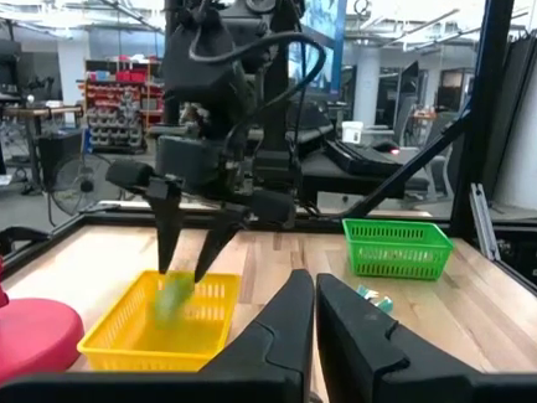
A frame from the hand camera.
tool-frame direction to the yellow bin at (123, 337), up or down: down
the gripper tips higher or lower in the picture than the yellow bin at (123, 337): higher
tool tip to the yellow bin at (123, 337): 0.327 metres
